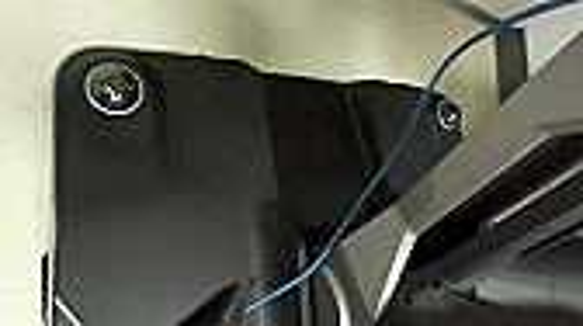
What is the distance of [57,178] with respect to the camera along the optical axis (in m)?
0.30

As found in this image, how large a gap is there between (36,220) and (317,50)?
71.2 centimetres

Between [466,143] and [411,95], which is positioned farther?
[411,95]

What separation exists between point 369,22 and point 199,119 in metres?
0.76

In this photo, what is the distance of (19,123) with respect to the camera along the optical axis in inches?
20.76

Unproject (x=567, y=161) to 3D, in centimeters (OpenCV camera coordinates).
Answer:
(17.2, -0.1, 19.6)

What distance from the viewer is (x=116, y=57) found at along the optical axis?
0.34m

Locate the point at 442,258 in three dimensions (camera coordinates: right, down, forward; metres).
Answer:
(0.115, 0.073, 0.240)

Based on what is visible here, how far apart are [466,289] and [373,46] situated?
0.83 metres

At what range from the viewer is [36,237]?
1.702ft

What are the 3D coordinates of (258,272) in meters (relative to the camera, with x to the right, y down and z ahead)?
(-0.036, 0.121, 0.348)

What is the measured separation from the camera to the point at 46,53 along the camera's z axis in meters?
0.56

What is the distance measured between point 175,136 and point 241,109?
0.281 feet

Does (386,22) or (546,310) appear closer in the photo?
(546,310)

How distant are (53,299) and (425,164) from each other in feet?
1.73

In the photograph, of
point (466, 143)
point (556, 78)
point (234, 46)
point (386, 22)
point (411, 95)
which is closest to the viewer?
point (556, 78)

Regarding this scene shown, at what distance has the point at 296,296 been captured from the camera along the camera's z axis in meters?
0.33

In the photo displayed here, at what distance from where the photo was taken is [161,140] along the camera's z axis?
34.6 cm

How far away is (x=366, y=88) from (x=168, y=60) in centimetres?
31.2

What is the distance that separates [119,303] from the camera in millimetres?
303

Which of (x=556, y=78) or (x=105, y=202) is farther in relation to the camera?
(x=105, y=202)

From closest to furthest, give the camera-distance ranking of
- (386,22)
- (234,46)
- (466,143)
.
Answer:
(466,143), (234,46), (386,22)

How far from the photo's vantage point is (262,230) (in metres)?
0.36
